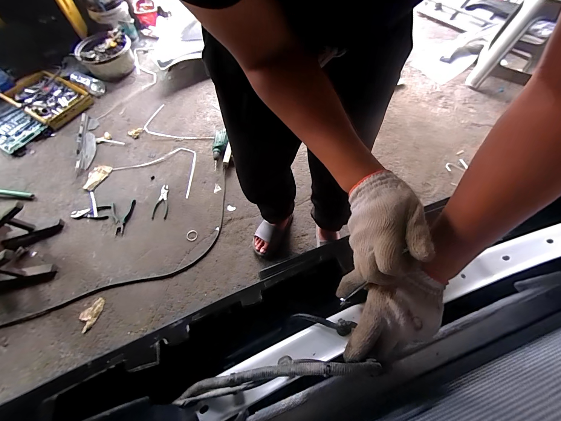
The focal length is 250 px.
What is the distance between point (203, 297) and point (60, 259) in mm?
745

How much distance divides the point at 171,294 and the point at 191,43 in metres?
1.64

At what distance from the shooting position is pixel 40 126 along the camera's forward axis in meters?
1.49

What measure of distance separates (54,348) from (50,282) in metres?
0.29

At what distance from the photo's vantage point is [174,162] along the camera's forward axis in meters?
1.36

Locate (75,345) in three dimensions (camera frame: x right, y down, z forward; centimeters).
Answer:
(-83.6, 55.1, 100.8)

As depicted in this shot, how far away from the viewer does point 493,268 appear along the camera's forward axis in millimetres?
383

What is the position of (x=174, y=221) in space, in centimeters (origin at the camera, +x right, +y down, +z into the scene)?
(-51.6, 5.3, 120.8)

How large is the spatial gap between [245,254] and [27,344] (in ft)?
3.20

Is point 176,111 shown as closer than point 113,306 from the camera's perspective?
No

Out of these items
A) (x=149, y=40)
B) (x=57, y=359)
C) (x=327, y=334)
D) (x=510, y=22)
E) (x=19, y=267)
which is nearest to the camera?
(x=327, y=334)

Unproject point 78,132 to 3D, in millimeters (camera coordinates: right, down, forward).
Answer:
(-1183, -458, 1434)

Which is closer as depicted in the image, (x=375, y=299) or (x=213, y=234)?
(x=375, y=299)

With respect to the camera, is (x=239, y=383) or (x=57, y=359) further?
(x=57, y=359)

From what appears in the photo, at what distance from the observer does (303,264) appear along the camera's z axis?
0.39 metres

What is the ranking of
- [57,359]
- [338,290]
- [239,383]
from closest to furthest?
[239,383] < [338,290] < [57,359]

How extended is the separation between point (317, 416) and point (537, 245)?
435 millimetres

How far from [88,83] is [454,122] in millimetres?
2266

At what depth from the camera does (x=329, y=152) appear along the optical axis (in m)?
0.34

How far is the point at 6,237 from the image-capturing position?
1188 millimetres

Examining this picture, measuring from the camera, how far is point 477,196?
0.914 feet

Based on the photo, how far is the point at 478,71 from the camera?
5.000 feet

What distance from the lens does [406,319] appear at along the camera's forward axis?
12.25 inches
